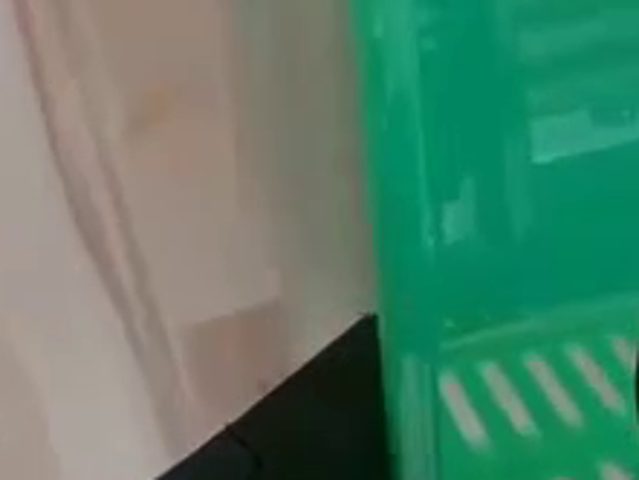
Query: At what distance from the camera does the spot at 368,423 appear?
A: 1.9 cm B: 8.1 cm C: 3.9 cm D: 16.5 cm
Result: B
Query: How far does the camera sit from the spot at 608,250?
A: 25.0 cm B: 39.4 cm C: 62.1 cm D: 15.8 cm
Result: A
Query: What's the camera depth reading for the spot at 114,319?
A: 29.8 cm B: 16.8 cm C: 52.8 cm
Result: A
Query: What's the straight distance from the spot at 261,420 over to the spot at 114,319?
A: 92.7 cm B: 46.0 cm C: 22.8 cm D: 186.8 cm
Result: C
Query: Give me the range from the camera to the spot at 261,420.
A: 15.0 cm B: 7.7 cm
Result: B
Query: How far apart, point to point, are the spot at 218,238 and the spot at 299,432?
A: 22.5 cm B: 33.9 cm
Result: A
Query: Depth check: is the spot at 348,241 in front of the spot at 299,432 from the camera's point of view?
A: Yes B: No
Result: B
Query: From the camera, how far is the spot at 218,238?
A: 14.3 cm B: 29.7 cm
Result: B
